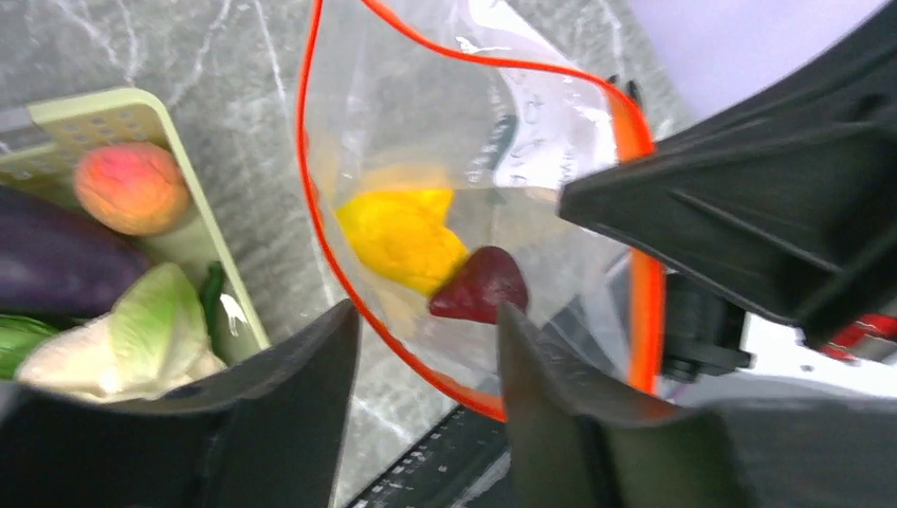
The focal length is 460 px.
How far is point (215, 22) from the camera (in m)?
0.369
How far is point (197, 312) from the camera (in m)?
0.290
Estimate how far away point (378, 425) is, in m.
0.389
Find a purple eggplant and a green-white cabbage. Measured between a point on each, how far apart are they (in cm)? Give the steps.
Purple eggplant: at (54, 266), depth ≈ 26.6 cm
Green-white cabbage: at (138, 339), depth ≈ 25.7 cm
Gap in the image plane ≈ 6.9 cm
Depth gap = 26.6 − 25.7 = 0.9 cm
Total distance = √(gap in the image plane² + depth gap²) = √(6.9² + 0.9²) = 7.0 cm
